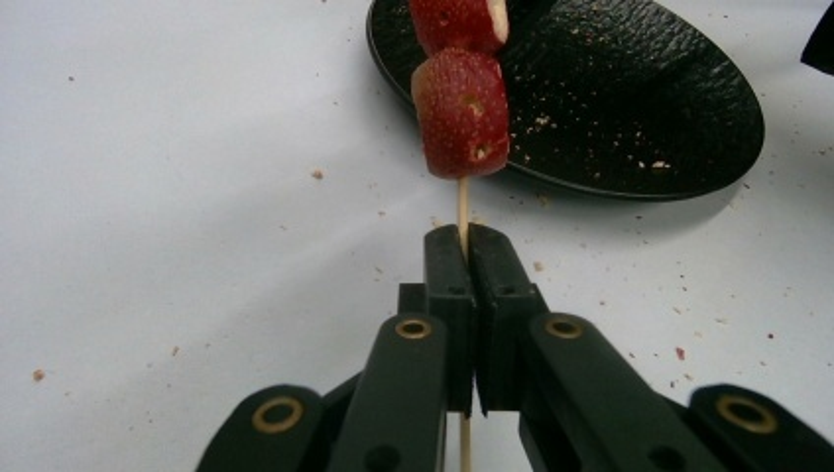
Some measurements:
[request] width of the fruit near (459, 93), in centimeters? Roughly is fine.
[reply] Best guess: 2 cm.
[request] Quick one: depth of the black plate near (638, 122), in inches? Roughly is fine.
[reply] That's 9 in.
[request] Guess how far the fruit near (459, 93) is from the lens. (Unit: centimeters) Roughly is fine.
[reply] Roughly 9 cm.
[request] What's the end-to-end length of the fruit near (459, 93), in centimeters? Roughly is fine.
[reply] I'd guess 3 cm.
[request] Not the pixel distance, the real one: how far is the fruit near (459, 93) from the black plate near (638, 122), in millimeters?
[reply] I get 170 mm.
